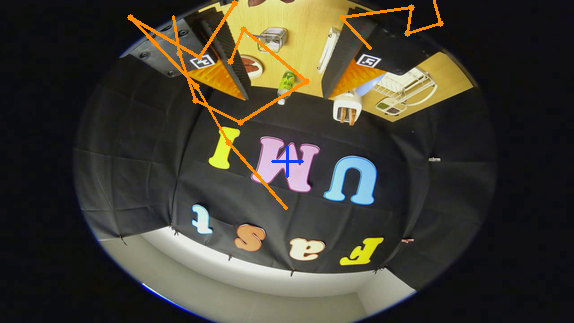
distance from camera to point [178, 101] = 31.1 in
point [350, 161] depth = 31.3 in
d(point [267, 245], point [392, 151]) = 43.0 in
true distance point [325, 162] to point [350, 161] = 6.0 in
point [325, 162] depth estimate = 31.8 in
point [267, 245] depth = 31.1 in
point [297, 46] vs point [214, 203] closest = Point [297, 46]
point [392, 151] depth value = 30.5 in
